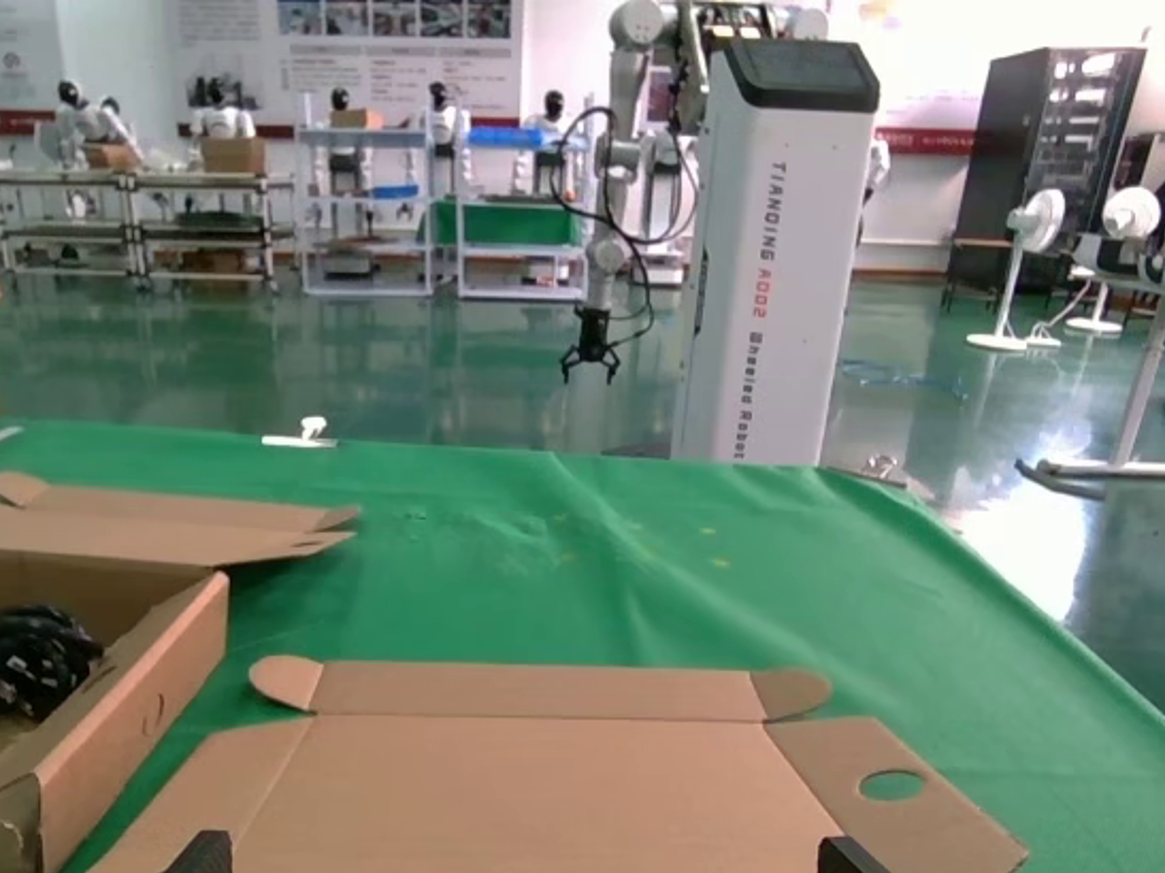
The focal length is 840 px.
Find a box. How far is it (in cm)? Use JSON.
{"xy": [576, 814], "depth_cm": 32.9}
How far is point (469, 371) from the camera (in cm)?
387.8
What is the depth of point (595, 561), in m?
0.589
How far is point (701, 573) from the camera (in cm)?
57.6
